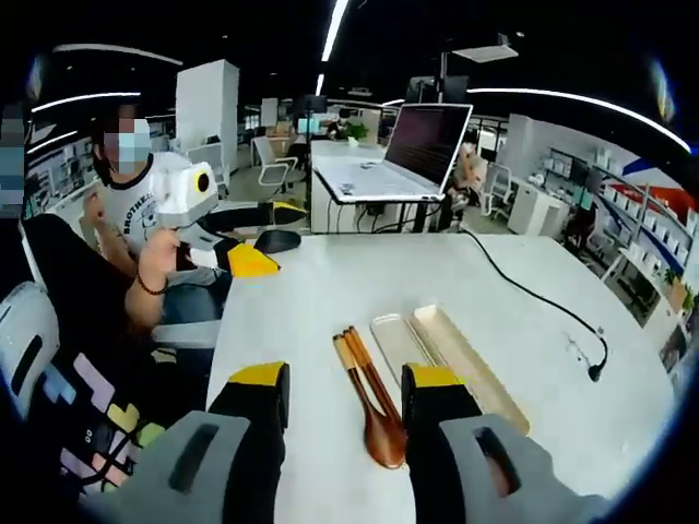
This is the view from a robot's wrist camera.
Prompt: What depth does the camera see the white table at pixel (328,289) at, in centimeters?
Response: about 37.8 cm

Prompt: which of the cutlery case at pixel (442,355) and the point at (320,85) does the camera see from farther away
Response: the point at (320,85)

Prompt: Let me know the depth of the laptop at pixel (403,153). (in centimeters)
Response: about 63.1 cm

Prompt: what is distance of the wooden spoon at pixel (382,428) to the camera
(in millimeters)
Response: about 188 mm

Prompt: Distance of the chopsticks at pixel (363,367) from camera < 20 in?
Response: yes

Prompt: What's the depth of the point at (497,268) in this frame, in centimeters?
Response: about 46.7 cm

